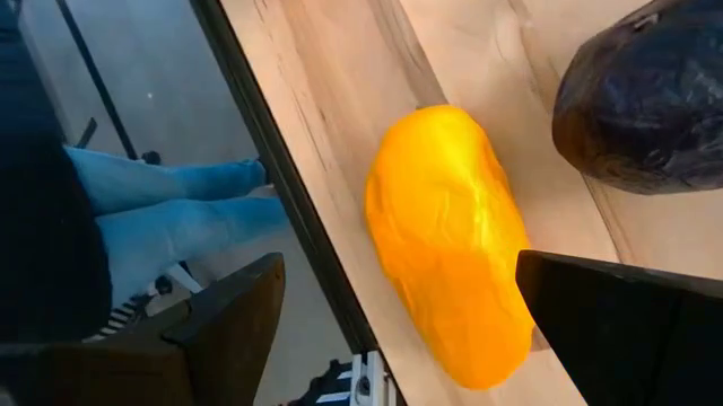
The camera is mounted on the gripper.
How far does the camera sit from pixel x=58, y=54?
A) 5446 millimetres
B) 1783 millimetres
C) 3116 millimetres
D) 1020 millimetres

B) 1783 millimetres

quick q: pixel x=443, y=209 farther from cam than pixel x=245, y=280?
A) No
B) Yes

B) Yes

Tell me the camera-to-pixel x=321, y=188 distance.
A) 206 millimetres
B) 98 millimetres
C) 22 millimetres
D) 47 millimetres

A) 206 millimetres

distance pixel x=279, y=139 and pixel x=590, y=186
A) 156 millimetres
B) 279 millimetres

A) 156 millimetres

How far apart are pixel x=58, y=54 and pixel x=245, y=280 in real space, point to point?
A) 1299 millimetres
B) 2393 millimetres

B) 2393 millimetres

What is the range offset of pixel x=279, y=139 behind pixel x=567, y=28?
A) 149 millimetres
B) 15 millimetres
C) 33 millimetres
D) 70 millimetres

D) 70 millimetres

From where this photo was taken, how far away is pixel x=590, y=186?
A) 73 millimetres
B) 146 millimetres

B) 146 millimetres

